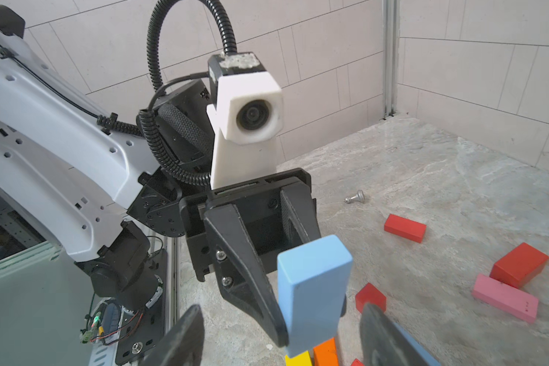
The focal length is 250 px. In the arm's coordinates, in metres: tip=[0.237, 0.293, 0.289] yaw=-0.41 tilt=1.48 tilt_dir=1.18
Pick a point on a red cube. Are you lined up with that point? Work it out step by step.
Red cube: pixel (369, 294)
Spot straight below the gripper: below the image
Offset right in the image ≈ 0.070 m
Offset up in the image ≈ 0.156 m
Image right, in the arm's axes = (cos(yaw), sin(yaw)) = (cos(-0.41), sin(-0.41)) = (0.917, -0.399)
Image up, in the arm's axes = (-sin(yaw), cos(yaw)) = (0.399, 0.917)
Move = offset right × image right + offset up × image up = 0.070 × (0.917, -0.399) + 0.156 × (0.399, 0.917) = (0.126, 0.115) m
Target = tip + move = (0.237, 0.293) + (0.126, 0.115) = (0.363, 0.408) m
Distance to move = √(0.126² + 0.115²) = 0.171 m
Lined up (within 0.02 m)? 0.171 ≥ 0.02, so no
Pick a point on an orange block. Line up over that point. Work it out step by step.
Orange block: pixel (330, 365)
Spot straight below the gripper: below the image
Offset right in the image ≈ 0.002 m
Offset up in the image ≈ 0.088 m
Image right, in the arm's axes = (cos(yaw), sin(yaw)) = (cos(-0.41), sin(-0.41)) = (0.917, -0.399)
Image up, in the arm's axes = (-sin(yaw), cos(yaw)) = (0.399, 0.917)
Move = offset right × image right + offset up × image up = 0.002 × (0.917, -0.399) + 0.088 × (0.399, 0.917) = (0.037, 0.080) m
Target = tip + move = (0.237, 0.293) + (0.037, 0.080) = (0.274, 0.373) m
Distance to move = √(0.037² + 0.080²) = 0.088 m
Lined up before moving (within 0.02 m)? 0.088 ≥ 0.02, so no
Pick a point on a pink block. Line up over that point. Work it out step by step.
Pink block: pixel (502, 296)
Spot straight below the gripper: below the image
Offset right in the image ≈ 0.233 m
Offset up in the image ≈ 0.139 m
Image right, in the arm's axes = (cos(yaw), sin(yaw)) = (cos(-0.41), sin(-0.41)) = (0.917, -0.399)
Image up, in the arm's axes = (-sin(yaw), cos(yaw)) = (0.399, 0.917)
Move = offset right × image right + offset up × image up = 0.233 × (0.917, -0.399) + 0.139 × (0.399, 0.917) = (0.269, 0.034) m
Target = tip + move = (0.237, 0.293) + (0.269, 0.034) = (0.506, 0.327) m
Distance to move = √(0.269² + 0.034²) = 0.271 m
Lined up before moving (within 0.02 m)? 0.271 ≥ 0.02, so no
